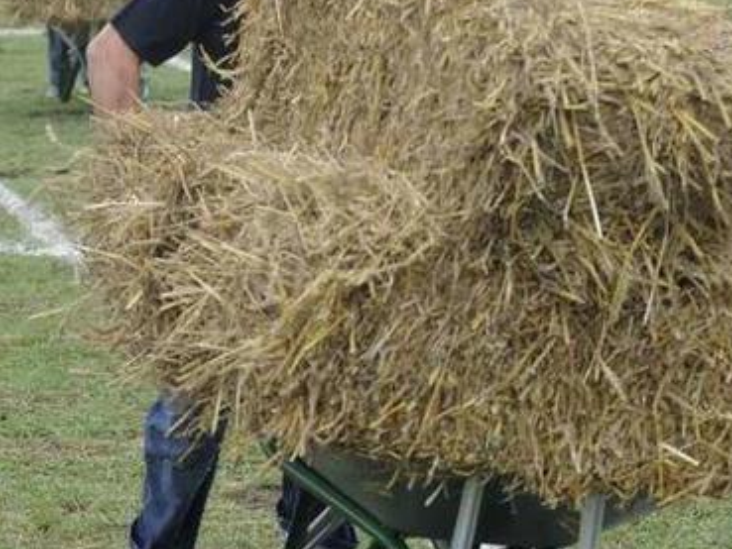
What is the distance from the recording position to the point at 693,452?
214 inches

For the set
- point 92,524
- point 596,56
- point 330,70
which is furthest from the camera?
point 92,524

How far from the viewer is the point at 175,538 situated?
6945 mm

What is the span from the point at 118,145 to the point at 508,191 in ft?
5.07

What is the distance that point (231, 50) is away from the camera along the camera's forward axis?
6892mm

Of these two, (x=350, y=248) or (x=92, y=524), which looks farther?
(x=92, y=524)

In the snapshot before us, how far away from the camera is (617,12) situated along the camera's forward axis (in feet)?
17.6

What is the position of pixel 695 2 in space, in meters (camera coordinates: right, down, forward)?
(0.60, -0.50, 5.50)

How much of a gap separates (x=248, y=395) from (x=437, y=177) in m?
0.53

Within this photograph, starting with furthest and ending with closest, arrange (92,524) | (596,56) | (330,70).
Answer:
1. (92,524)
2. (330,70)
3. (596,56)

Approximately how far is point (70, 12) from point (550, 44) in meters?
11.1

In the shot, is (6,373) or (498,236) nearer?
(498,236)

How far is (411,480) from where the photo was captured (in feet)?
18.0

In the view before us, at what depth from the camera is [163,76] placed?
18050 mm

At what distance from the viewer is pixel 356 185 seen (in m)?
5.62

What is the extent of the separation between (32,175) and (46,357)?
4254mm

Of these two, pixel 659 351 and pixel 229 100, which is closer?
pixel 659 351

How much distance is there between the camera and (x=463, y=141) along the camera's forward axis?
5.32 m

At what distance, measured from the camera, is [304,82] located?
633 centimetres

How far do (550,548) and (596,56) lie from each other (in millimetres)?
1100

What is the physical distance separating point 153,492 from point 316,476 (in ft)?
3.08

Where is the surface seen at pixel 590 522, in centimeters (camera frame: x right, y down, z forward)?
(41, 46, 553)

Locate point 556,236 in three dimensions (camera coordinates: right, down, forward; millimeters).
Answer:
(336, -67, 5312)
